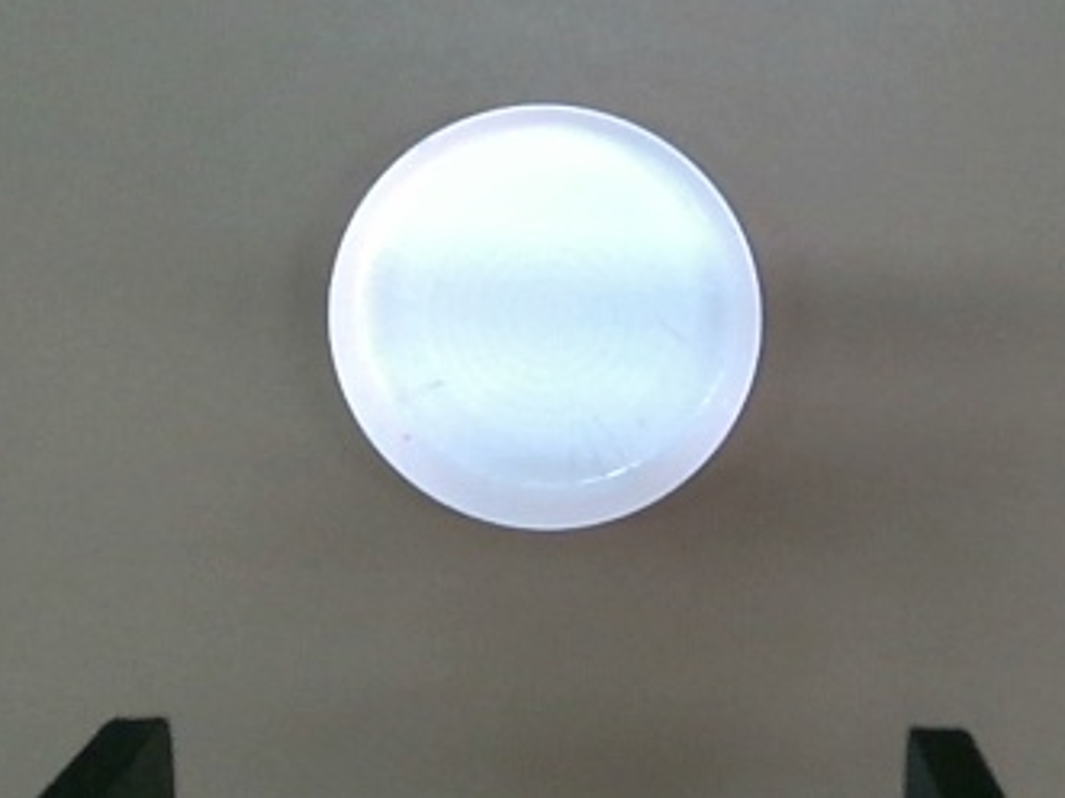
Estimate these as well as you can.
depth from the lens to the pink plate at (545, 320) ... 55 centimeters
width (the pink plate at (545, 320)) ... 19 centimeters
